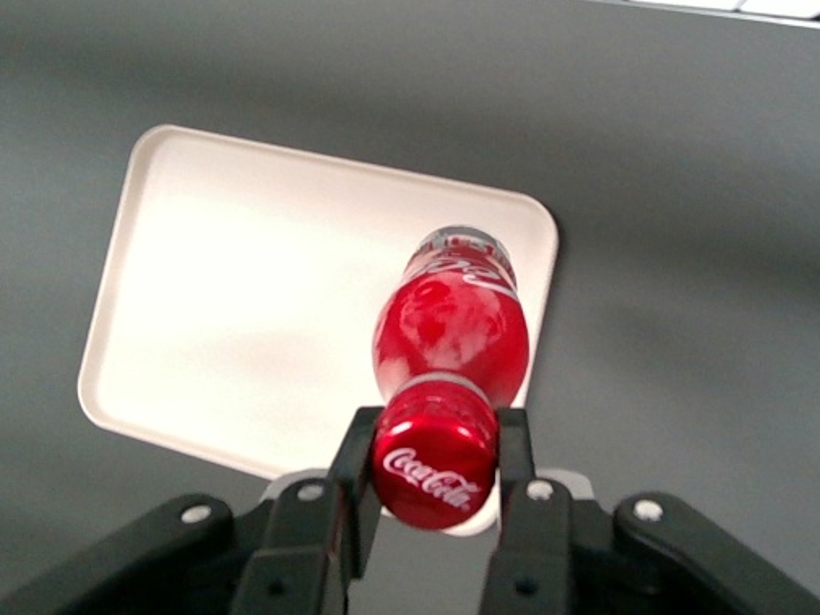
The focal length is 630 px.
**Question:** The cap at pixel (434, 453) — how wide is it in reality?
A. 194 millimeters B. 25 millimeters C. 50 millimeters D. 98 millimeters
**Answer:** B

